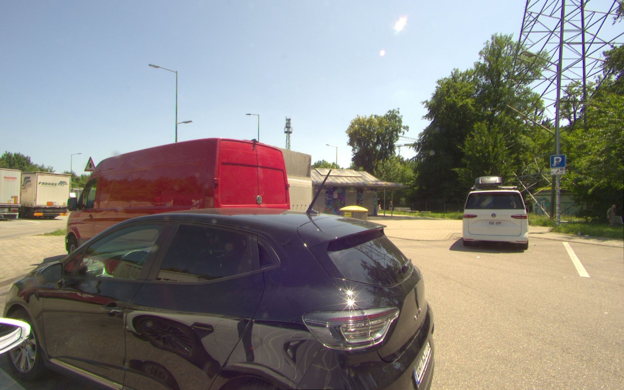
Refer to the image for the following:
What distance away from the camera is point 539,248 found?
10.4 m

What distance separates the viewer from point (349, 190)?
29.9m

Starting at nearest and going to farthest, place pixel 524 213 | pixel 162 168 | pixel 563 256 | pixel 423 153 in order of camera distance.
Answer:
pixel 162 168 < pixel 563 256 < pixel 524 213 < pixel 423 153

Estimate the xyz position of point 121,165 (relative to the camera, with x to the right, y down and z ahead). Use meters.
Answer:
(-4.05, -0.71, 6.77)

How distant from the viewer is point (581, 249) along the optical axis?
10274 mm

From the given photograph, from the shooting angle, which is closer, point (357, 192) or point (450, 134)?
point (357, 192)

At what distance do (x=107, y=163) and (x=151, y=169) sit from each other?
6.98 feet

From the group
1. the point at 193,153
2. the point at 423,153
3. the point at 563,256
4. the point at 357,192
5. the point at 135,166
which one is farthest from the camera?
the point at 423,153

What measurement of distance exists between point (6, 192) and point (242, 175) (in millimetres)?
29839

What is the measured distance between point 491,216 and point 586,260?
98.7 inches

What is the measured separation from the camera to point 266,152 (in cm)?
578

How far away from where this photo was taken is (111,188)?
692 centimetres

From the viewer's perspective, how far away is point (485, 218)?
1008cm

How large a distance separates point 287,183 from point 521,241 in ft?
25.5

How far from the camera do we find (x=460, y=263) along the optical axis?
26.1 ft

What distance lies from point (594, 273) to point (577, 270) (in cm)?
32

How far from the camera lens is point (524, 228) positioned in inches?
378

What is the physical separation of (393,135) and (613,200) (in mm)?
41620

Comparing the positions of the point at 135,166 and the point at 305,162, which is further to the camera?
the point at 305,162

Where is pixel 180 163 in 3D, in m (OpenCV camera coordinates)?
(-2.24, -0.61, 5.44)

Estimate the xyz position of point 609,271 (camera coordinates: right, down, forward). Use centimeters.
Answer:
(652, 149, 700)

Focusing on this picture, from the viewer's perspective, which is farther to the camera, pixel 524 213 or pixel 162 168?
pixel 524 213

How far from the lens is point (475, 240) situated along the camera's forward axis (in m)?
10.2
